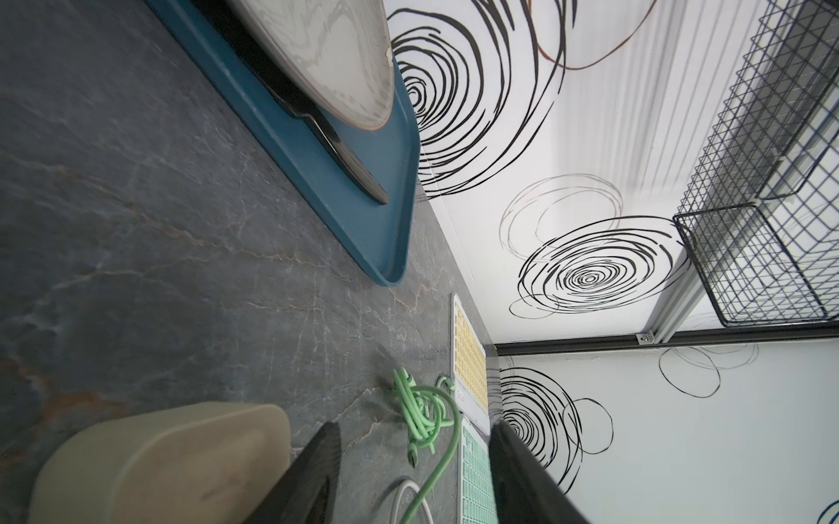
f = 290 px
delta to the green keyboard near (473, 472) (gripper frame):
0.077 meters to the right; 0.325 meters down; 0.173 meters forward
